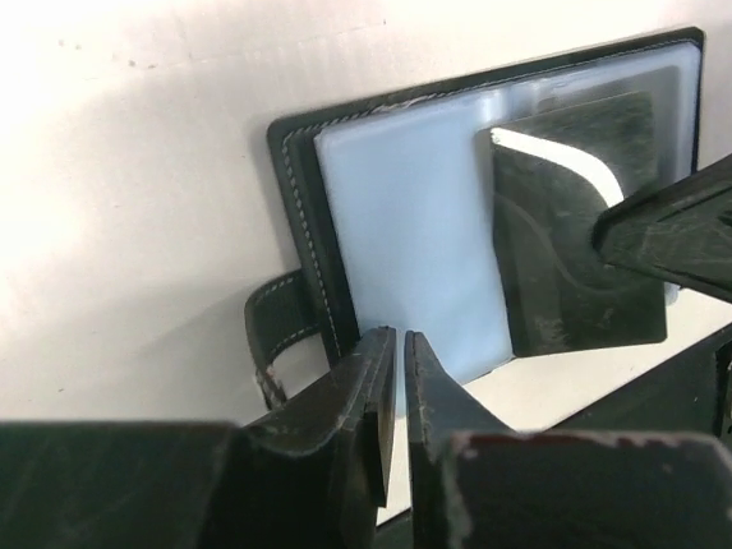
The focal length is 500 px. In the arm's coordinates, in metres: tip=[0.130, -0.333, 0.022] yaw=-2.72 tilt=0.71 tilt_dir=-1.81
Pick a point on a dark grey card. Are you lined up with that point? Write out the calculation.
Dark grey card: pixel (569, 303)
Where the gripper would land if lowered vertically: (392, 330)
Error right in the picture ≈ 0.065 m
Error up in the picture ≈ -0.001 m
Picture right, in the arm's axes = (cos(yaw), sin(yaw)) = (cos(-2.72), sin(-2.72)) = (-0.912, -0.409)
Picture up, in the arm's axes = (-sin(yaw), cos(yaw)) = (0.409, -0.912)
Move = error right × picture right + error up × picture up = 0.065 × (-0.912, -0.409) + (-0.001) × (0.409, -0.912) = (-0.060, -0.026) m
New position = tip + move = (0.130, -0.333) + (-0.060, -0.026) = (0.070, -0.359) m
Distance to move = √((-0.060)² + (-0.026)²) = 0.065 m
Lined up (within 0.02 m)? 0.065 ≥ 0.02, so no
